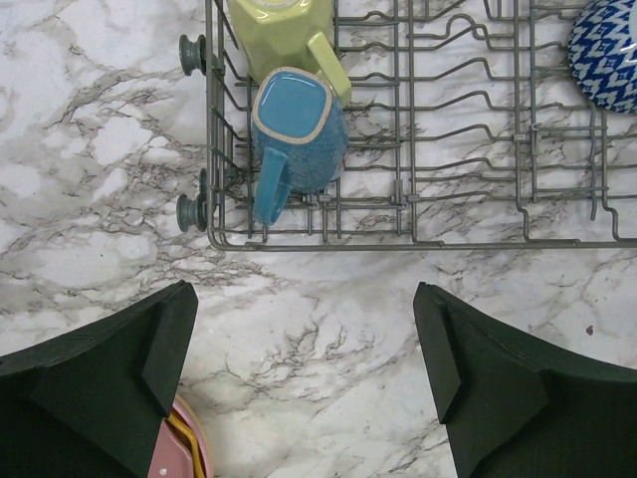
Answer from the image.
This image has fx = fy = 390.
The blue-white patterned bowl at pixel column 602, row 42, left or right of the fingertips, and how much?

Approximately 9.9 inches to the right.

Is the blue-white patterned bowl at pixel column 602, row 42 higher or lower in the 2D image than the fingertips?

In the 2D image, the blue-white patterned bowl at pixel column 602, row 42 appears higher than the fingertips.

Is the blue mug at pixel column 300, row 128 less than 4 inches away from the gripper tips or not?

Nope.

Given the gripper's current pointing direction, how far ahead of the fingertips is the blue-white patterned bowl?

The blue-white patterned bowl: 10.6 inches.

